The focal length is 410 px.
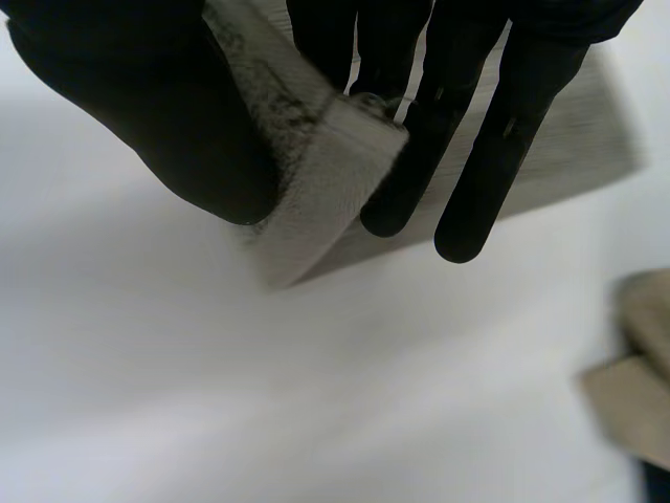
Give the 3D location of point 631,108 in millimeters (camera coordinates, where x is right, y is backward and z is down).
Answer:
(225, -305, -104)

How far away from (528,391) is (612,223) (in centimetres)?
13.4

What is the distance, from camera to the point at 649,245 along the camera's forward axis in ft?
0.978

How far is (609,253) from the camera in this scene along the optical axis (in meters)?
0.287

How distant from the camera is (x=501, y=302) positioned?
265mm

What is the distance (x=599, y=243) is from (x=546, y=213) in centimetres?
4.8

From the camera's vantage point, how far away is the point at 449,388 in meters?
0.257

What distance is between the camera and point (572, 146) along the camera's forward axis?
0.287 m

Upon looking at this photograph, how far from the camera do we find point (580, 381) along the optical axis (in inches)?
10.84

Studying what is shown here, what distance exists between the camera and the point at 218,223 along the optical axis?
232 millimetres

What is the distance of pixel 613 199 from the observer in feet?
0.960

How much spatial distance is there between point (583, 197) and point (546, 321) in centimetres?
9.1

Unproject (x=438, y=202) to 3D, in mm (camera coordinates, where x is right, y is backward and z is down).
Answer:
(66, -255, -28)

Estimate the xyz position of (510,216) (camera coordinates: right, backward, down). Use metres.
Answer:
(0.117, -0.268, -0.021)

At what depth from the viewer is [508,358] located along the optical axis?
265mm

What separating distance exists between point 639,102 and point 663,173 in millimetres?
56

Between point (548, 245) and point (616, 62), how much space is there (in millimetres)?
155
